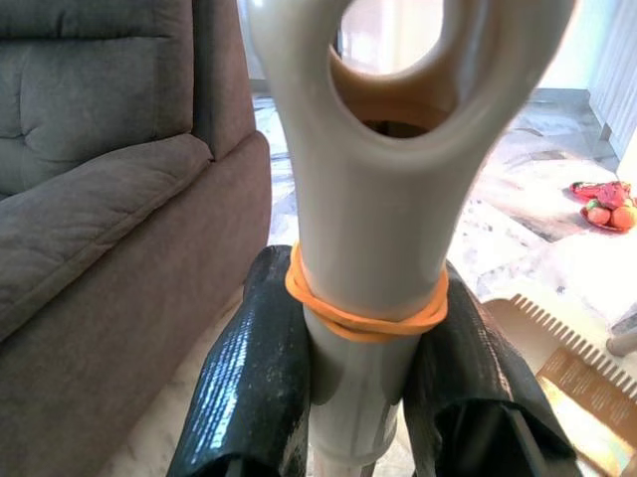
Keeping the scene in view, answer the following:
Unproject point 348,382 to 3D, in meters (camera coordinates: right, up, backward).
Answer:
(0.005, -0.025, -0.070)

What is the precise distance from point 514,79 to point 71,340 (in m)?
0.67

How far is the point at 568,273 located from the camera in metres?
1.24

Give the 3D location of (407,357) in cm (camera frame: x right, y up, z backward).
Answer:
(1.4, -2.0, -6.7)

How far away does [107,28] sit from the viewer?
30.96 inches

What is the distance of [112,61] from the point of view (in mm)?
790

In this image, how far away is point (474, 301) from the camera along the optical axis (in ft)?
0.24

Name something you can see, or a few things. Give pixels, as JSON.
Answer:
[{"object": "orange rubber band", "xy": [362, 315]}]

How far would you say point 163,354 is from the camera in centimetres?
80.6

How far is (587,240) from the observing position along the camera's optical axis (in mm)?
1358

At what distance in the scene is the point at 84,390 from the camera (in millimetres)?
623

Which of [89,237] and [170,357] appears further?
[170,357]

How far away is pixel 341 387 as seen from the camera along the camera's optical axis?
0.07m

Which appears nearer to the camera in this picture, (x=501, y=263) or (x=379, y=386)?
(x=379, y=386)

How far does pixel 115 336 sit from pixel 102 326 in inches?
1.59

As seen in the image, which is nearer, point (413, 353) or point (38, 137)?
point (413, 353)

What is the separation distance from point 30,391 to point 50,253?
0.18 metres

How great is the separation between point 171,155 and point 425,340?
817mm
